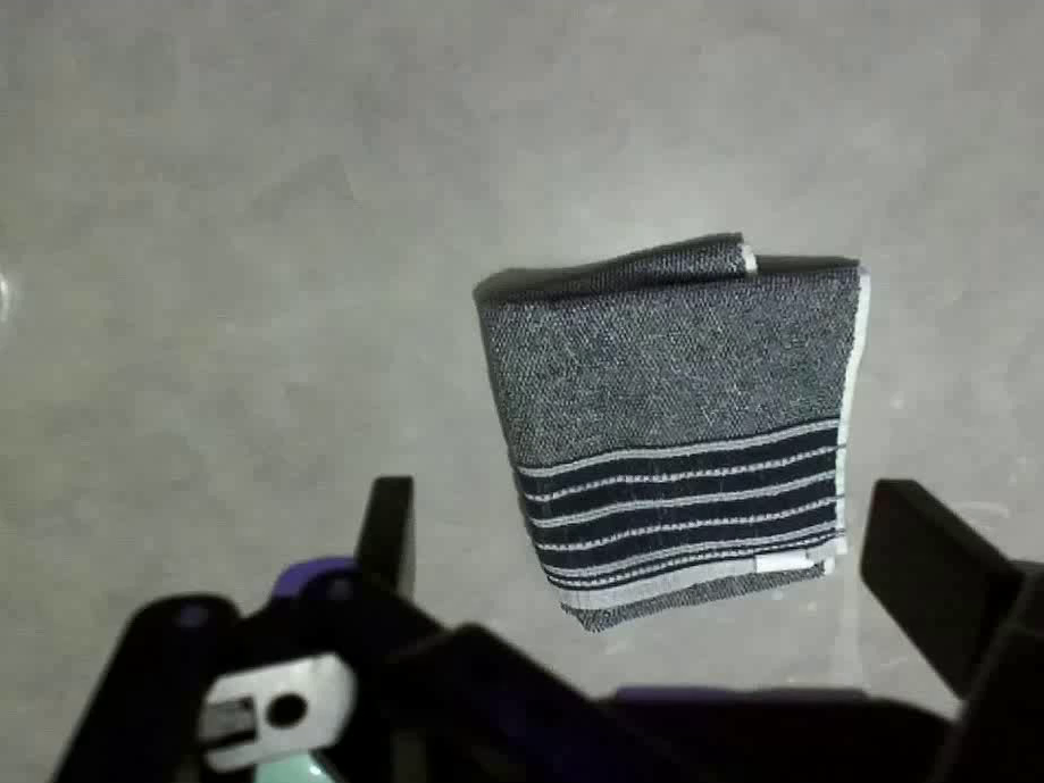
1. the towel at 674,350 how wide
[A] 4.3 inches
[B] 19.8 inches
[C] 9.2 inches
[C] 9.2 inches
